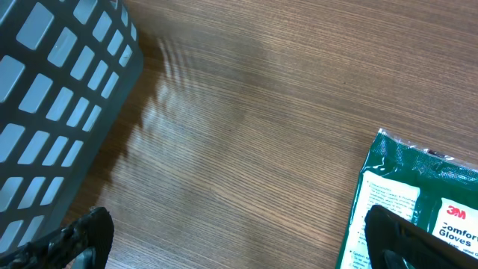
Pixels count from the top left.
Input: Operator check: the green packet left or right of TCP?
Output: Pretty sure it's right.
Input: How much more forward travel do the fingers need to be level with the green packet?
Output: Looks like 12.1 cm.
